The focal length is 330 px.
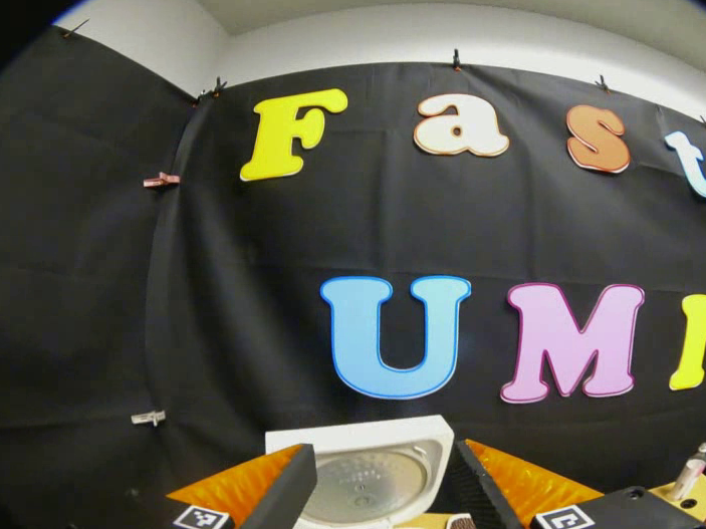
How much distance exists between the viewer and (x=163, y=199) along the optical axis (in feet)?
2.746

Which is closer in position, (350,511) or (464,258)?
(350,511)

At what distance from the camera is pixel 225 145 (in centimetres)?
88.8

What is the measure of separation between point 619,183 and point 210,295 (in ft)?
3.590

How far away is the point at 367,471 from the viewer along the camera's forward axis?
315mm

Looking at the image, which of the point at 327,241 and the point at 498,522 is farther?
the point at 327,241

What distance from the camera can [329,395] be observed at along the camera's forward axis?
672mm

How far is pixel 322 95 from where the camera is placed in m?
0.847

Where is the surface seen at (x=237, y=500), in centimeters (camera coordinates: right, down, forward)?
(-4.4, 9.2, 7.8)

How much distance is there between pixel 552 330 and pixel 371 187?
22.12 inches

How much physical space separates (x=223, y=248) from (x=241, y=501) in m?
0.783

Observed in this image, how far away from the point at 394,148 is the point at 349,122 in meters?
0.162

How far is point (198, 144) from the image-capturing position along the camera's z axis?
91.3 centimetres

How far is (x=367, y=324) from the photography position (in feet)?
2.255

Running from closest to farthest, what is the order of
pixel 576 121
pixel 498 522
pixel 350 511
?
pixel 498 522, pixel 350 511, pixel 576 121

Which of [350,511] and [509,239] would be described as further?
[509,239]

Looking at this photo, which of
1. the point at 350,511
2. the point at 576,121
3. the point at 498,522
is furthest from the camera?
the point at 576,121

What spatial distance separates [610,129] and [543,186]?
33.9 centimetres

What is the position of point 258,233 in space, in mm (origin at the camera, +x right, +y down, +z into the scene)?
(-241, -93, 792)

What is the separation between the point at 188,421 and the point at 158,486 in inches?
11.17

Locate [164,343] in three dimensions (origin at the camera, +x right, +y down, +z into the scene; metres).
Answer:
(-0.522, 0.227, 0.744)

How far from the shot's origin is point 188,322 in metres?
0.770

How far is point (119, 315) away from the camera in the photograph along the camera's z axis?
0.667 meters
